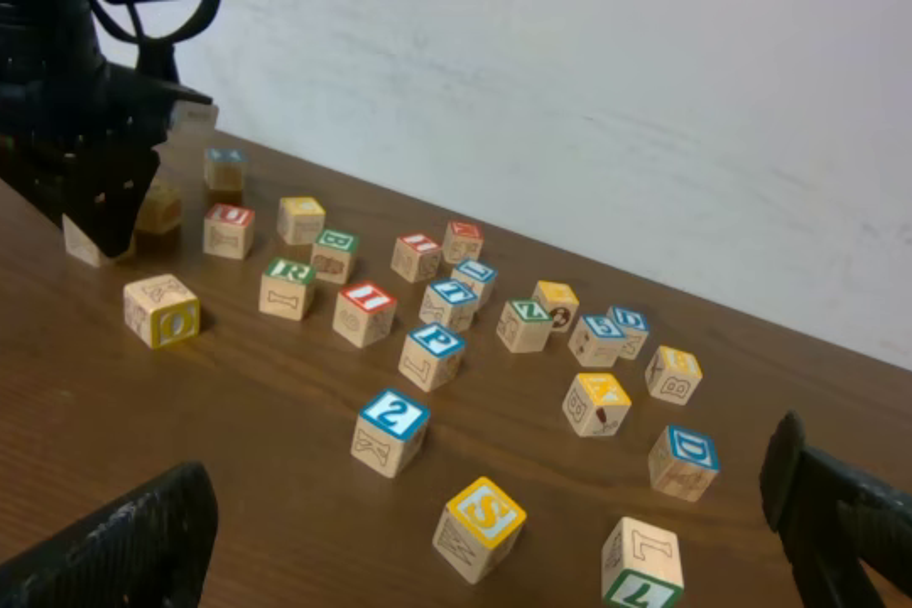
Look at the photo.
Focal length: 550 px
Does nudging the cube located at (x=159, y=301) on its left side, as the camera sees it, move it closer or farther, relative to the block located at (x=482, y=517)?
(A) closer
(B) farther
(A) closer
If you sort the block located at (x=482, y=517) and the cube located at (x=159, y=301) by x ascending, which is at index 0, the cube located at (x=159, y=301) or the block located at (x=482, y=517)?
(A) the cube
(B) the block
(A) the cube
